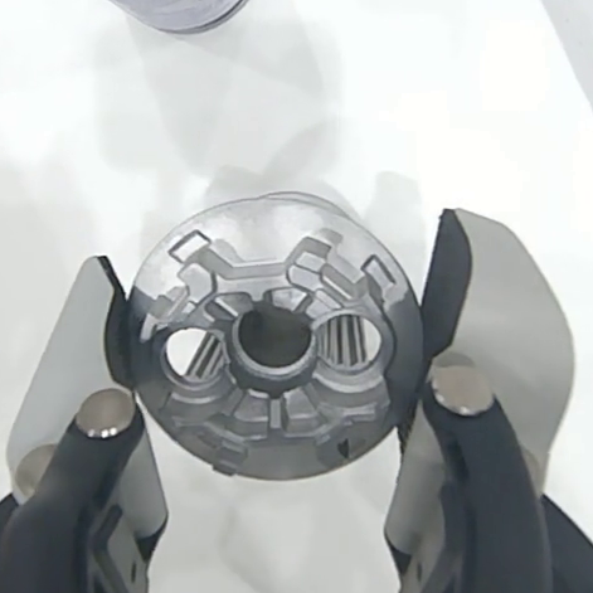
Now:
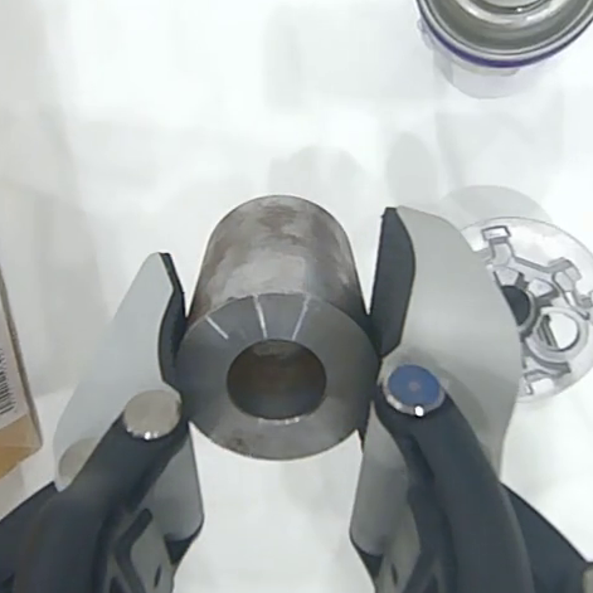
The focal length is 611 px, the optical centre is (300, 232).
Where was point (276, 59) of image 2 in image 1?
out of view
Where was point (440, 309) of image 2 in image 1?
moved
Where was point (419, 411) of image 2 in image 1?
on the gripper
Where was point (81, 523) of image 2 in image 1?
on the gripper
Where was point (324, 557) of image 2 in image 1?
out of view
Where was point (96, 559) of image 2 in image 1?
on the gripper
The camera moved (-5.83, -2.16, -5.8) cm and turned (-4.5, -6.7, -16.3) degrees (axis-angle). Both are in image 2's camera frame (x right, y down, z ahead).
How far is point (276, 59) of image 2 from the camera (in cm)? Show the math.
Same point in image 1: out of view, so can't triangulate
Depth ≈ 24.7 cm
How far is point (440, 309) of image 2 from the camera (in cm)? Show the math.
Same point in image 1: it moved, so can't triangulate
Depth ≈ 9.1 cm
